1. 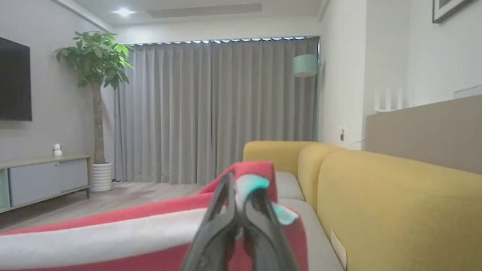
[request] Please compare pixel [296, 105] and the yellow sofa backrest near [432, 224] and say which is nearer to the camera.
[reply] yellow sofa backrest near [432, 224]
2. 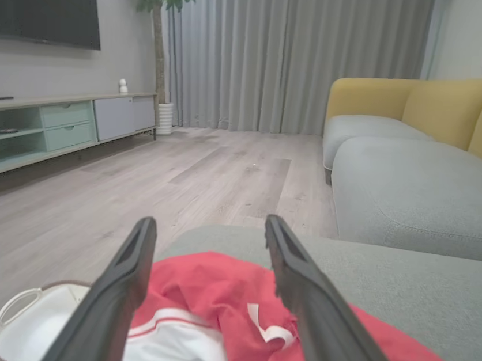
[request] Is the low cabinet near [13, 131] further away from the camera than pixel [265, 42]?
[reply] nope
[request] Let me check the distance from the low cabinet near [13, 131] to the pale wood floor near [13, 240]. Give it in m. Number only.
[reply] 0.80
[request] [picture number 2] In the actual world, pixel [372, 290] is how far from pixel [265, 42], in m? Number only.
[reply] 3.68
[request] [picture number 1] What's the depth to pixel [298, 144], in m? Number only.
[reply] 2.90
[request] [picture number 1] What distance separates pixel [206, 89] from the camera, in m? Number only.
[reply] 3.90
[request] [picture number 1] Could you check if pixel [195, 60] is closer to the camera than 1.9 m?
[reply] nope
